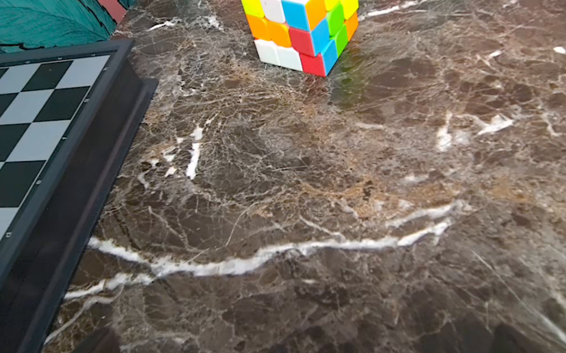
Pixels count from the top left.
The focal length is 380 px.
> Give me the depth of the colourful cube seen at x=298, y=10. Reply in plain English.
The distance between the lens and the colourful cube seen at x=298, y=10 is 0.21 metres.
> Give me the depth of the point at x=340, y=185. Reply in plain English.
The distance between the lens and the point at x=340, y=185 is 0.20 metres.
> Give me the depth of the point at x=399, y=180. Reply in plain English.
The distance between the lens and the point at x=399, y=180 is 0.20 metres.
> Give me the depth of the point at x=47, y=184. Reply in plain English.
The distance between the lens and the point at x=47, y=184 is 0.20 metres.
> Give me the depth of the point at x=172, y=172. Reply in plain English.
The distance between the lens and the point at x=172, y=172 is 0.24 metres.
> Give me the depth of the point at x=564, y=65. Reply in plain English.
The distance between the lens and the point at x=564, y=65 is 0.21 metres.
